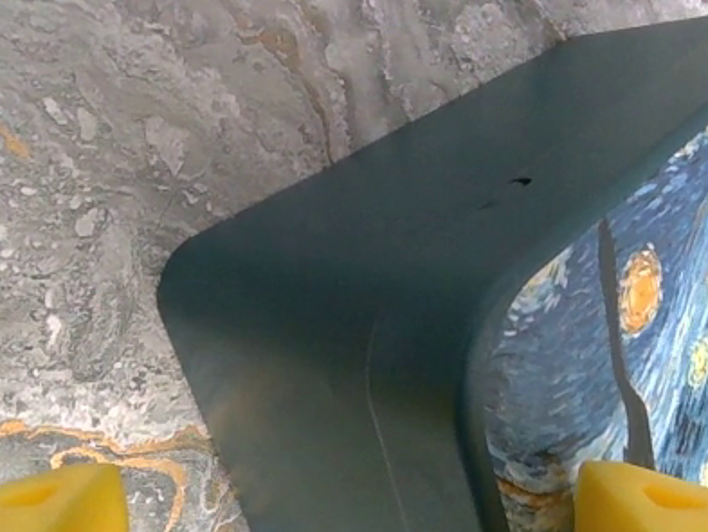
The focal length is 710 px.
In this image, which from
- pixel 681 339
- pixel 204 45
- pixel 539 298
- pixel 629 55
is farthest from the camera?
pixel 629 55

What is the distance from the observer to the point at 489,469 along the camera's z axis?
0.261 ft

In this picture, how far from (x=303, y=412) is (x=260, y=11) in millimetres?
84

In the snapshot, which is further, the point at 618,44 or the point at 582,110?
the point at 618,44

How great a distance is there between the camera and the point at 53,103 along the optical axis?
116mm

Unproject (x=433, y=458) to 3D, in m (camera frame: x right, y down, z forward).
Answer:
(0.009, 0.022, 0.080)

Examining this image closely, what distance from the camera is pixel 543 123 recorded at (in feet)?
0.442

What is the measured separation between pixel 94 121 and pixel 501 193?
0.071 meters

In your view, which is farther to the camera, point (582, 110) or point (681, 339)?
point (582, 110)

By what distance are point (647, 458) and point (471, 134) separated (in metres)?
0.069

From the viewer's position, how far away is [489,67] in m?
0.194

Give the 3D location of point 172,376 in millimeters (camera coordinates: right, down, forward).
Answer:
(-35, 21, 137)

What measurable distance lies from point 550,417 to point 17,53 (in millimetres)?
98

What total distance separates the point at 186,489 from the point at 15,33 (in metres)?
0.090

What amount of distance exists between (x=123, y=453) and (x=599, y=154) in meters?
0.098

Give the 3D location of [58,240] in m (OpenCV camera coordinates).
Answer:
(-0.050, -0.004, 0.119)

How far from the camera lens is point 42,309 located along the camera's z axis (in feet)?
0.389

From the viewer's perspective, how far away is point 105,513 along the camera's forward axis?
0.287 feet

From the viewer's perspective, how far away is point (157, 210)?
0.430 feet

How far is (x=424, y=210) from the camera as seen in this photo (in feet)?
0.354

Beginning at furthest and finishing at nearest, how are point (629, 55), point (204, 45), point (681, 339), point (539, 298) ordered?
point (629, 55)
point (204, 45)
point (681, 339)
point (539, 298)

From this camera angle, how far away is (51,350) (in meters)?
0.120

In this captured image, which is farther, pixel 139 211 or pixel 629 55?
pixel 629 55
